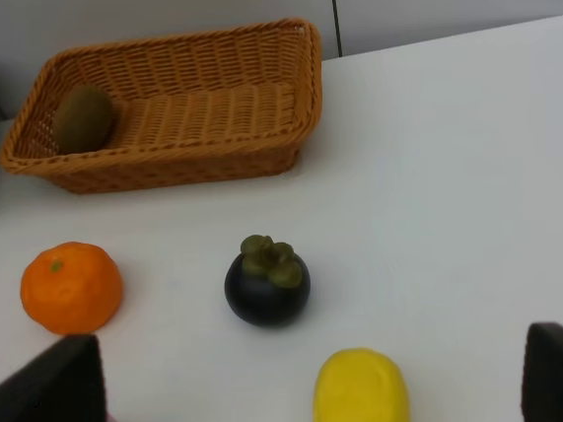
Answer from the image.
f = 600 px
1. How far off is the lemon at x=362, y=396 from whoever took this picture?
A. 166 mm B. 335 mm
B
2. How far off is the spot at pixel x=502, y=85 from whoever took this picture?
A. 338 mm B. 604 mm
B
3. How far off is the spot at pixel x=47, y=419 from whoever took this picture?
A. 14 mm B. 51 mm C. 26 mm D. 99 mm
D
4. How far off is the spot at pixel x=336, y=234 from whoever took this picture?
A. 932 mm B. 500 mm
B
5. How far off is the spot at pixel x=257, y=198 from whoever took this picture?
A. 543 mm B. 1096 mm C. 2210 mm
A
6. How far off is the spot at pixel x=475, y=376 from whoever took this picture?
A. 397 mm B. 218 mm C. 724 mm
A
